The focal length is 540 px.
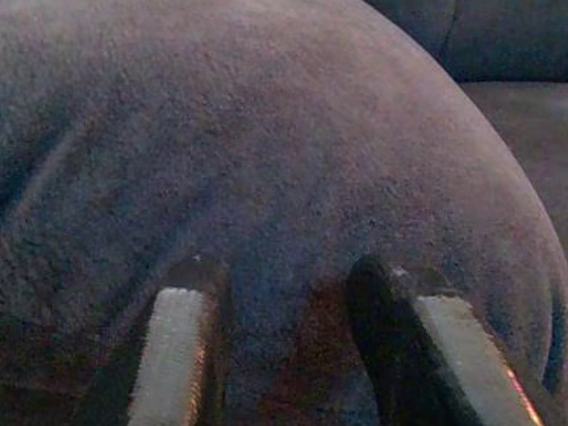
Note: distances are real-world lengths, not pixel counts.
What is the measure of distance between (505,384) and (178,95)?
9.4cm

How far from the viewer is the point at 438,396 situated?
0.064m

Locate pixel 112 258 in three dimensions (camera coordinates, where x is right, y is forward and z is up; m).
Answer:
(-0.039, 0.120, -0.010)

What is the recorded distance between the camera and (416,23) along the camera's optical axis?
1.984 ft

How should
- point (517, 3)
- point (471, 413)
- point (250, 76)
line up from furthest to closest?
point (517, 3), point (250, 76), point (471, 413)

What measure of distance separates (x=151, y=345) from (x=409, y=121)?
0.102 meters

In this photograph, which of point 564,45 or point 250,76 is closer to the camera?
point 250,76

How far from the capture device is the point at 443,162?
0.141m

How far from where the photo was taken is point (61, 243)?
121 millimetres

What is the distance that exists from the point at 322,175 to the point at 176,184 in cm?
3.4

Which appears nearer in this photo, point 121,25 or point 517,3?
point 121,25

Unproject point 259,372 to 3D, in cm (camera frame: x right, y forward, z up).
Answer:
(-0.6, 11.9, -3.6)

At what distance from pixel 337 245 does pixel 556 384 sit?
7.8 cm

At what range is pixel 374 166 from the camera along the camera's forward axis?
13.0cm

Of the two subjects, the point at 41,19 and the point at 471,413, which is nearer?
the point at 471,413

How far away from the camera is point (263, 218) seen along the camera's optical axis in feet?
0.393

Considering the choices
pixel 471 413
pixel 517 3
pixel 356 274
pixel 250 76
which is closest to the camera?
pixel 471 413

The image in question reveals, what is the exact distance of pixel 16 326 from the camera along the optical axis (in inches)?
5.13

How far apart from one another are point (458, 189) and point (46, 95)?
10.3cm

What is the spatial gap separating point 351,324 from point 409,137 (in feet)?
0.180

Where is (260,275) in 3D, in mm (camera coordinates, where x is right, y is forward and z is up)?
(-5, 118, -14)

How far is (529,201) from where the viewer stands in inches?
5.99

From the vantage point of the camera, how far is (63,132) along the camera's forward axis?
122 mm
